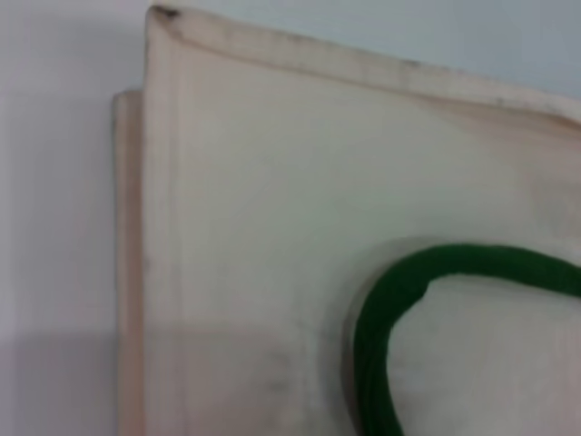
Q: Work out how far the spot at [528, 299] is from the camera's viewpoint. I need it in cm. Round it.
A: Approximately 27 centimetres
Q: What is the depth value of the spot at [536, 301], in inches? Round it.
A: Approximately 11 inches
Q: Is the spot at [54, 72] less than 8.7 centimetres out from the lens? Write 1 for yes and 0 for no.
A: 0
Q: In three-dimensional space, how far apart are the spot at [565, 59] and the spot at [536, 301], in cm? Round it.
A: Approximately 19 centimetres
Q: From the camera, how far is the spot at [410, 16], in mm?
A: Approximately 317 millimetres
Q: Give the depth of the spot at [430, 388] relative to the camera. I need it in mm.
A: Approximately 233 millimetres
